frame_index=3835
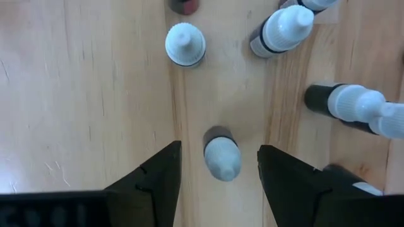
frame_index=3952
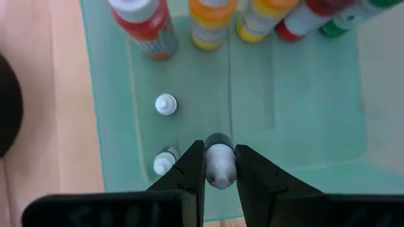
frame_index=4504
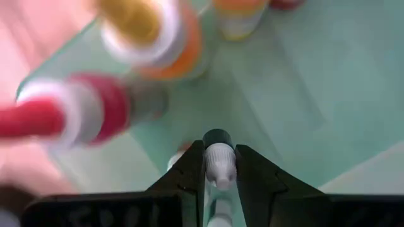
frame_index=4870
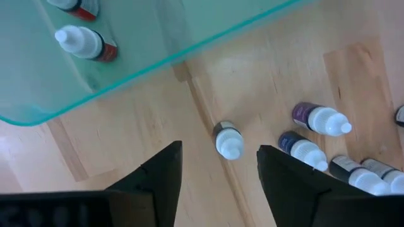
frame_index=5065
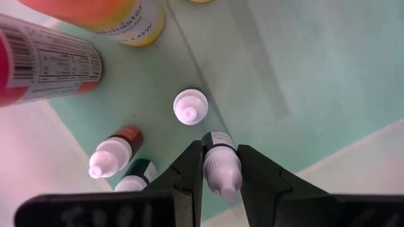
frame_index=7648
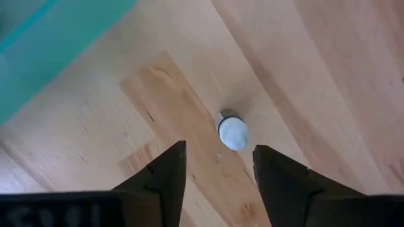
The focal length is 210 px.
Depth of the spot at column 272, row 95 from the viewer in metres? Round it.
roughly 0.15 m

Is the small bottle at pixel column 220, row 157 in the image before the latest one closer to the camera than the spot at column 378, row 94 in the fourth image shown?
yep

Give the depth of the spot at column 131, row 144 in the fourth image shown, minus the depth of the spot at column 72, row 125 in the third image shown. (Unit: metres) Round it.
0.09 m

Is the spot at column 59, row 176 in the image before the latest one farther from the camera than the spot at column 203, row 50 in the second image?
nope

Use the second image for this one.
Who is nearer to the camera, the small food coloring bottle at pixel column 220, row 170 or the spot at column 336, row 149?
the small food coloring bottle at pixel column 220, row 170

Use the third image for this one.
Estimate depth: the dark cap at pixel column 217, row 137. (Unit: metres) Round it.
roughly 0.11 m

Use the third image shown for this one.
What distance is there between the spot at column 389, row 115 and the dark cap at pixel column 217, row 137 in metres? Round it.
roughly 0.14 m

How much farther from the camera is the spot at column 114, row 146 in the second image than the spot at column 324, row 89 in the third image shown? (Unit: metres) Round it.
0.05 m

